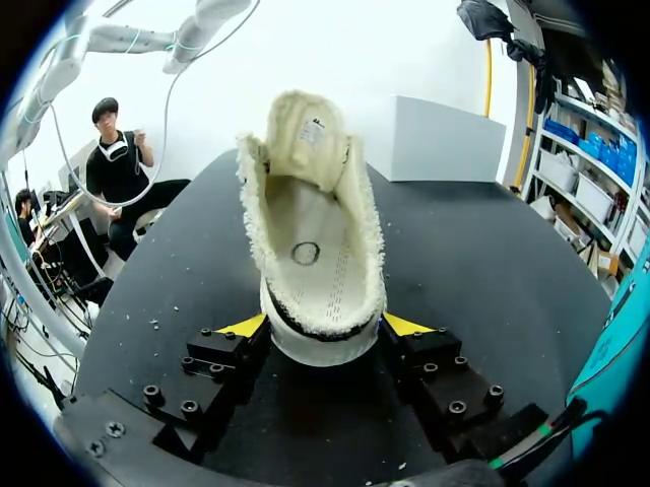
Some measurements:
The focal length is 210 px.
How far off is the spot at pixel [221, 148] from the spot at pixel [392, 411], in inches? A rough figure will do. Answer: Somewhere around 60in.
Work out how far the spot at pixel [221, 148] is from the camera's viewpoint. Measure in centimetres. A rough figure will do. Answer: About 122cm from the camera.
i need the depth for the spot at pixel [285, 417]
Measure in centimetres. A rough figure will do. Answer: 8cm or so.
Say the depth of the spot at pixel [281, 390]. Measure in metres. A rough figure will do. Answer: Somewhere near 0.10m.
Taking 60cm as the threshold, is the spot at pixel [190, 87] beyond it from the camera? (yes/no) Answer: yes
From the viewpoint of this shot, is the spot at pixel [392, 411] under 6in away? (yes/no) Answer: yes
